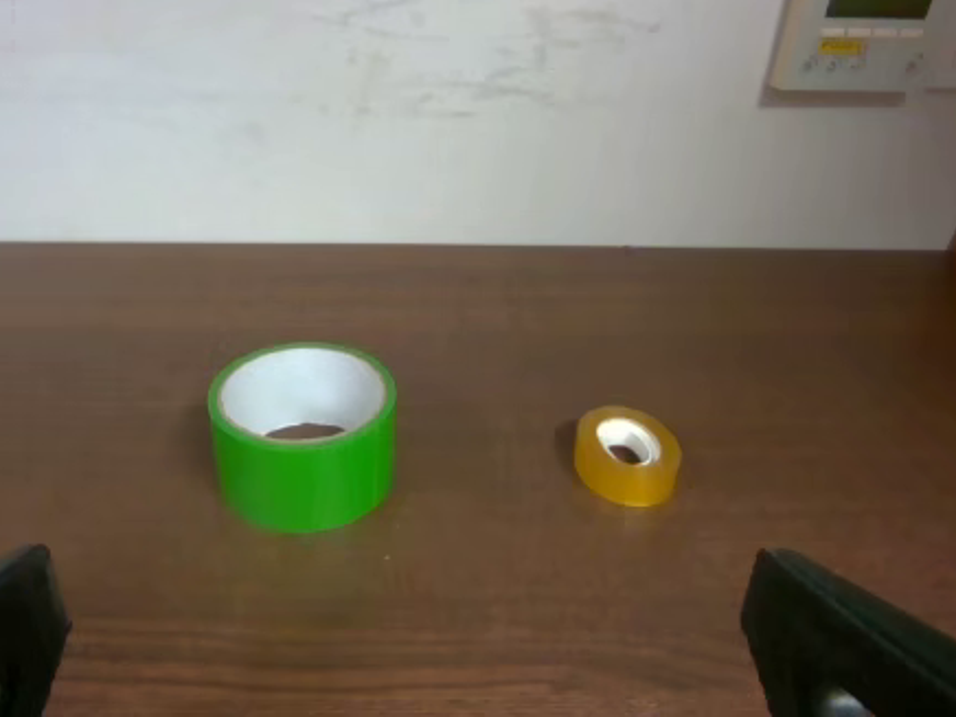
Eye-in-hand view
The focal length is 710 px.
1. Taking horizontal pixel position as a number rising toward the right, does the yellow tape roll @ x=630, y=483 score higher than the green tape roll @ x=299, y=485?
yes
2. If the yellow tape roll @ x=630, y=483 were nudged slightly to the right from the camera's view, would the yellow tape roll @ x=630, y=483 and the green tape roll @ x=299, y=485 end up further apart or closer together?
further apart
